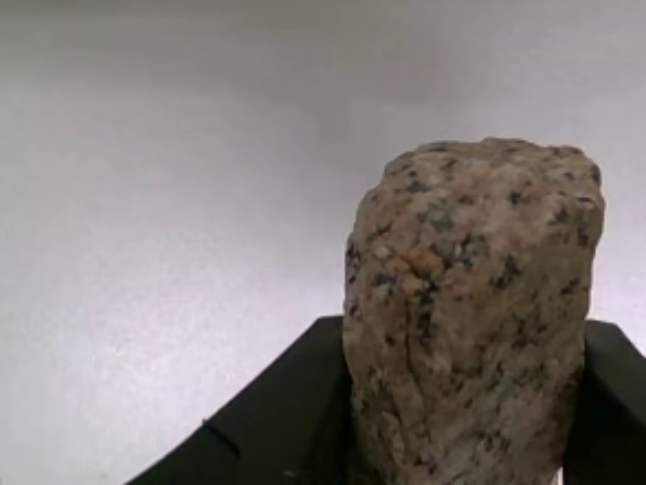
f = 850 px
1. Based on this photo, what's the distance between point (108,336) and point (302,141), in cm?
I'd say 5.1 centimetres.
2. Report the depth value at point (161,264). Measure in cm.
15.2 centimetres or so.
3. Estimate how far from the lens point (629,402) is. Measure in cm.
Roughly 8.0 centimetres from the viewpoint.
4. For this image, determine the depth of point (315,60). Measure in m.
Its depth is about 0.139 metres.
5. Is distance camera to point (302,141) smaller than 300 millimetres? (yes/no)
Yes
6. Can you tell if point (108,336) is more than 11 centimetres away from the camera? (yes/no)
Yes
